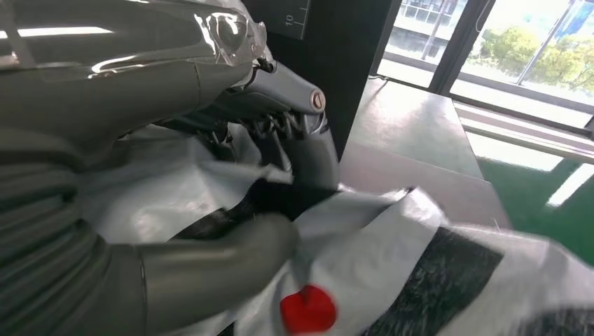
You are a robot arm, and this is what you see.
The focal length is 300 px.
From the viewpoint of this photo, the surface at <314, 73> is 24.4 cm away.
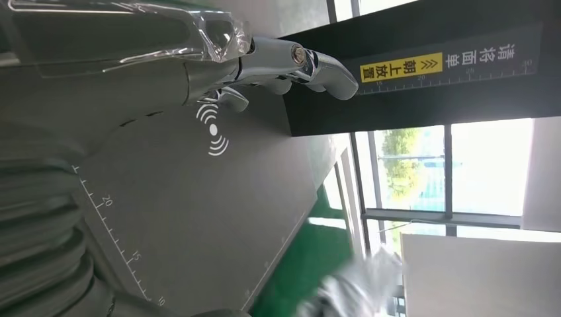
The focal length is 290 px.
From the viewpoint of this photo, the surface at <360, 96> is 38.8 cm away.
